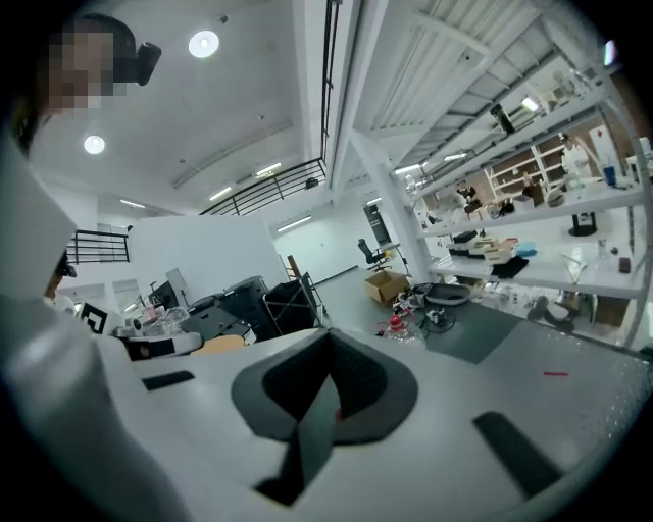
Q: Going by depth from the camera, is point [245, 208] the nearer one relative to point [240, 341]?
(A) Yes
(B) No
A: (B) No
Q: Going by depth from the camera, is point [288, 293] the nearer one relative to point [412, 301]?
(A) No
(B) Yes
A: (A) No
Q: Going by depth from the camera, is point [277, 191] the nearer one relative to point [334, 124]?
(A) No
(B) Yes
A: (A) No
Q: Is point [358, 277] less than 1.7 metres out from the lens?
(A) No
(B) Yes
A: (A) No
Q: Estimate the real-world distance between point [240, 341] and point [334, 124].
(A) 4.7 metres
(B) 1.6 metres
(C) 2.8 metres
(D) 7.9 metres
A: (C) 2.8 metres
